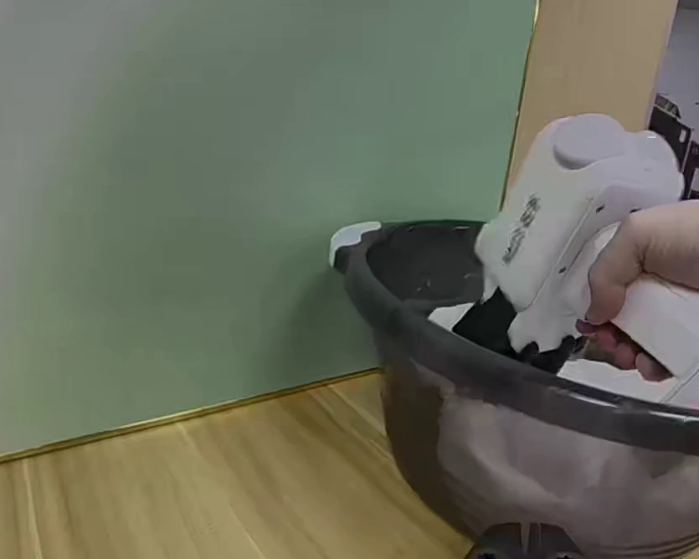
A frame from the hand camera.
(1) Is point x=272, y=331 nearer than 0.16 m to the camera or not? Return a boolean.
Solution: False
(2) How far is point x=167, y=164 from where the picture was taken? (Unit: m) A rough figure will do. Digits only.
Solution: 0.32
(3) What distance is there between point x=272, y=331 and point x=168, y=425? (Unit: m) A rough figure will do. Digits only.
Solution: 0.12
